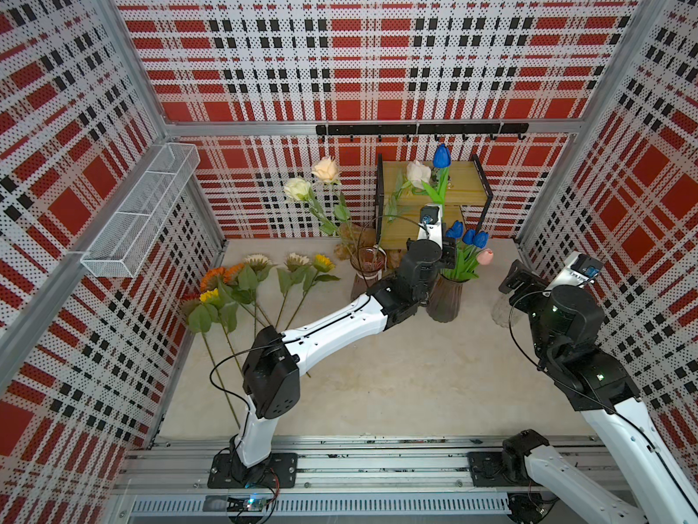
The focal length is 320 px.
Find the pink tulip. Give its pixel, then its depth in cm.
(485, 257), 76.9 cm
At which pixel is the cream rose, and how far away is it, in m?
(327, 169), 0.780 m
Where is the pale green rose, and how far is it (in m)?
(297, 188), 0.801 m
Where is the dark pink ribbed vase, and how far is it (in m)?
(446, 309), 0.961 m
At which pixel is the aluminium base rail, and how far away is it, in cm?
(338, 480), 74.3 cm
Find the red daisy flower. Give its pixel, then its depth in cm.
(188, 301), 100.8 cm
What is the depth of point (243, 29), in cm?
75.0
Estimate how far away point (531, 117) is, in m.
0.916
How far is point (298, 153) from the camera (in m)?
1.008
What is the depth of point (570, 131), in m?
0.934
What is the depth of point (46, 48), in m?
0.590
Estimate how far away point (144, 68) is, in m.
0.810
